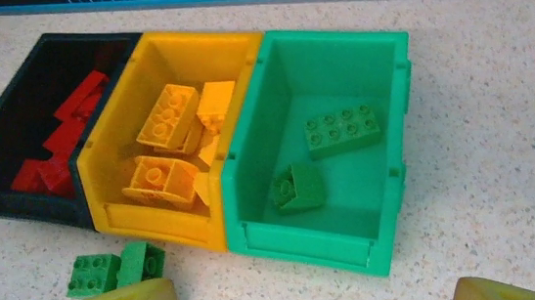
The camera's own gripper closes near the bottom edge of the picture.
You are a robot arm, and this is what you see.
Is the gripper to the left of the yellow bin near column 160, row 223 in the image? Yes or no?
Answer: no
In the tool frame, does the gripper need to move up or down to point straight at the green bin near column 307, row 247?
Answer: down
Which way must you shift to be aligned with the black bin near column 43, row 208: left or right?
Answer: left
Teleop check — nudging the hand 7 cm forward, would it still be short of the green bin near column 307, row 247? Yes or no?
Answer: yes
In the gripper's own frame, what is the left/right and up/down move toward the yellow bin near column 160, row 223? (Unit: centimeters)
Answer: left 11.8 cm / down 10.8 cm
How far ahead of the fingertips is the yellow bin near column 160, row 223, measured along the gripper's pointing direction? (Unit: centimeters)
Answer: roughly 17.7 cm
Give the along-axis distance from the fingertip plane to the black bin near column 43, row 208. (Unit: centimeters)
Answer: roughly 20.7 cm
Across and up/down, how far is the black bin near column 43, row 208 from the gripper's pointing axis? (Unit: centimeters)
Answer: left 23.4 cm / down 11.5 cm
